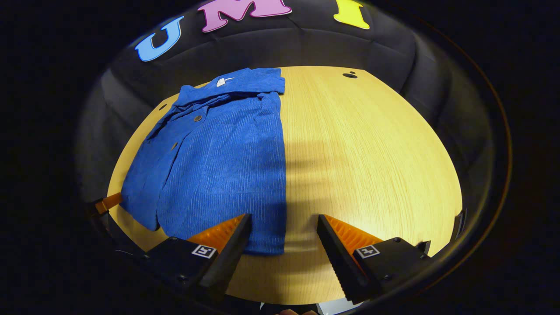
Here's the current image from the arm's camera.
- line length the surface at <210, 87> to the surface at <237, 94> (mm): 220
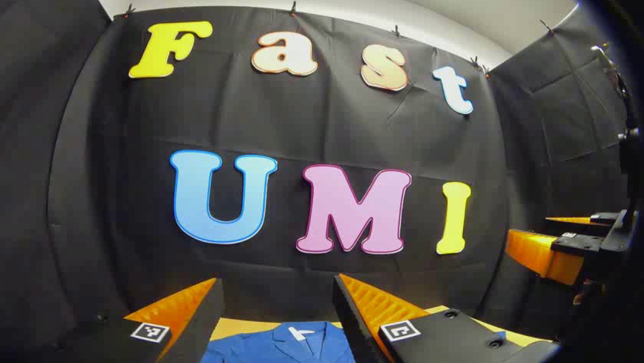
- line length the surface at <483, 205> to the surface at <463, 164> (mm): 222
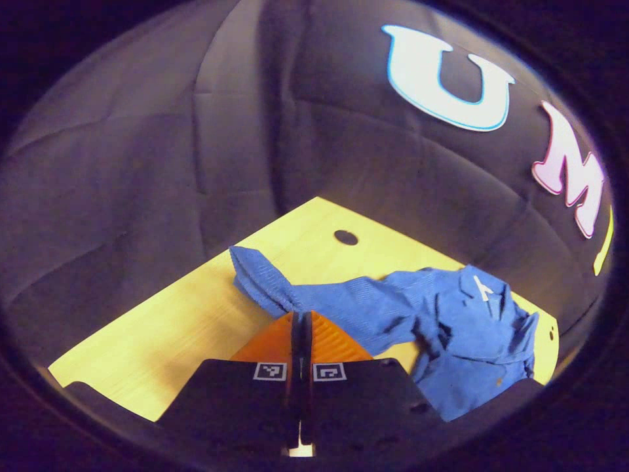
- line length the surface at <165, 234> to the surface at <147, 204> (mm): 119
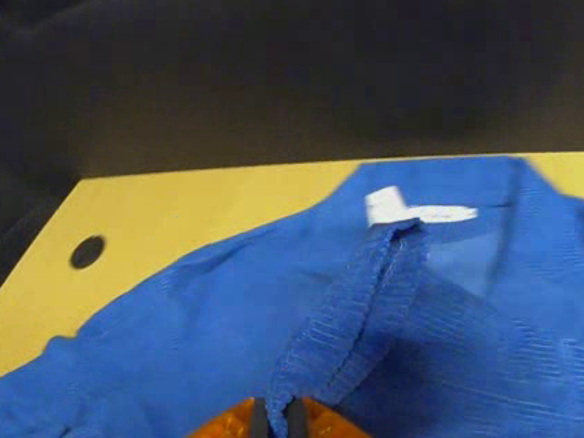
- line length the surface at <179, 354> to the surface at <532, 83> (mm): 370
